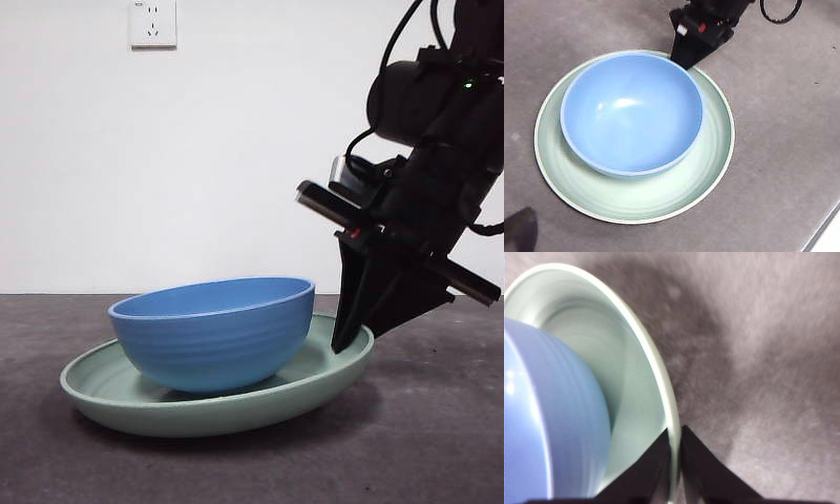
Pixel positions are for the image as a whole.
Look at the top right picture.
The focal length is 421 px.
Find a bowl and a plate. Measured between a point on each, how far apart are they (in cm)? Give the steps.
Bowl: at (631, 110), depth ~ 47.2 cm
Plate: at (706, 171), depth ~ 43.9 cm
Gap in the image plane ~ 10.5 cm
Depth gap = 47.2 - 43.9 = 3.3 cm
Total distance = sqrt(gap in the image plane**2 + depth gap**2) = sqrt(10.5**2 + 3.3**2) = 11.0 cm
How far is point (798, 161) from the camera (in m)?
0.47
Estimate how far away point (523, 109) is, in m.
0.46
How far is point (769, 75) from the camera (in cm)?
54.4
